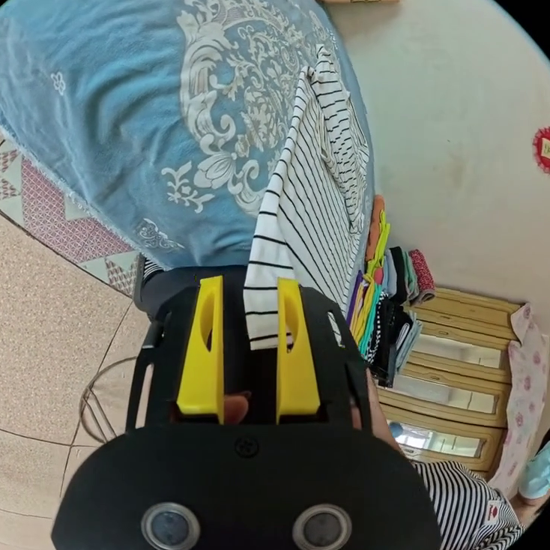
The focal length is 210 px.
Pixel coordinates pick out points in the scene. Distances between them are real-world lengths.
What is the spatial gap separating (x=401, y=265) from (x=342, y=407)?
6.168 ft

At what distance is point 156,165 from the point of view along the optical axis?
17.7 cm

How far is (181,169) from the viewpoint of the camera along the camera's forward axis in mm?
185

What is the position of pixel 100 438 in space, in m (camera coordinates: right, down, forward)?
(-0.755, 0.729, 0.527)

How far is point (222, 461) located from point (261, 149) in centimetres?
27.8

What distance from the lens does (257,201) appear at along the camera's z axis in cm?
24.3

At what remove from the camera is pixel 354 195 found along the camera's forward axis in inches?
27.09

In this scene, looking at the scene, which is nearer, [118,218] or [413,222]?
[118,218]

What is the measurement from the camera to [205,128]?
0.162 metres

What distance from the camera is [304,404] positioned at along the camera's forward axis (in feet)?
0.202

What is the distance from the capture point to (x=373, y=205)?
1330mm

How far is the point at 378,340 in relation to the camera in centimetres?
90.9

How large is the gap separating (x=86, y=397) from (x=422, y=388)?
2.511 meters

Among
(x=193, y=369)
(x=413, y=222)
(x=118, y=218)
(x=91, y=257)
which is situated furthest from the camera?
(x=413, y=222)

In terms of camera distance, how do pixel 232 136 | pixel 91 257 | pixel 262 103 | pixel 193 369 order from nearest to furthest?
pixel 193 369 < pixel 232 136 < pixel 262 103 < pixel 91 257

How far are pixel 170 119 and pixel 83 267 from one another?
652mm

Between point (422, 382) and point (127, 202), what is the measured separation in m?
2.441

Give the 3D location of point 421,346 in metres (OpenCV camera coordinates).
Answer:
(1.512, 0.685, 1.783)

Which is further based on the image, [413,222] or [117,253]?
[413,222]

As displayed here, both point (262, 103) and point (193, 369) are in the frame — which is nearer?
point (193, 369)

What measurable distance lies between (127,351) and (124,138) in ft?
2.715

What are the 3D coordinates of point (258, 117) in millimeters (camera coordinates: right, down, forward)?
(-15, -196, 219)

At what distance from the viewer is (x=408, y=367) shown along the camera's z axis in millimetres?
1747
